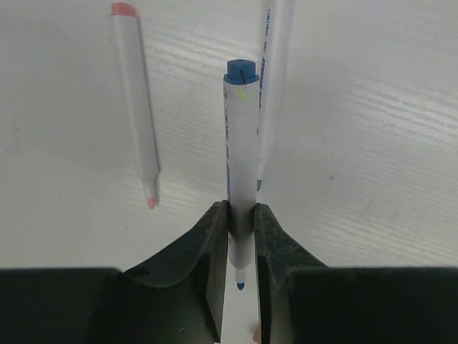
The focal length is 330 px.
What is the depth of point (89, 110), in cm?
18.6
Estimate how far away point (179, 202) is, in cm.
19.7
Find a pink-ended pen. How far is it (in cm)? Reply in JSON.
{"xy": [127, 30], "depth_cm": 17.0}
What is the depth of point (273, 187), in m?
0.19
